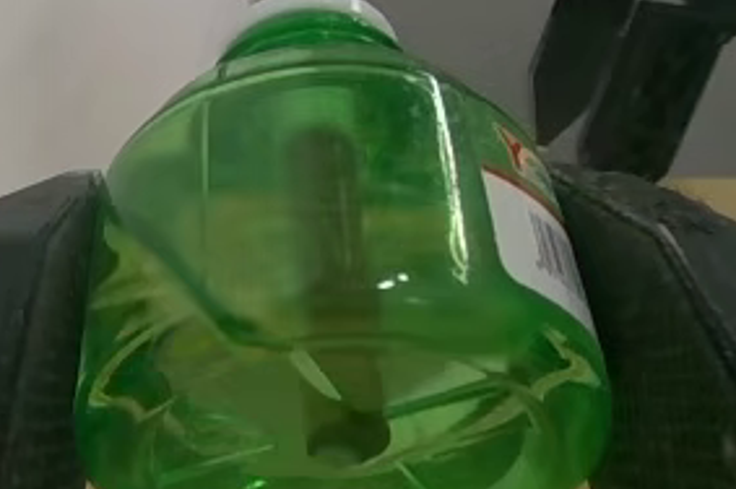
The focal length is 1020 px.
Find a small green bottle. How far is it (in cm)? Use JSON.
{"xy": [344, 370], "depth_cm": 7.5}
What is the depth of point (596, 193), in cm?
8.5
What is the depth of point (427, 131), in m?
0.083
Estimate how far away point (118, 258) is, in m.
0.083
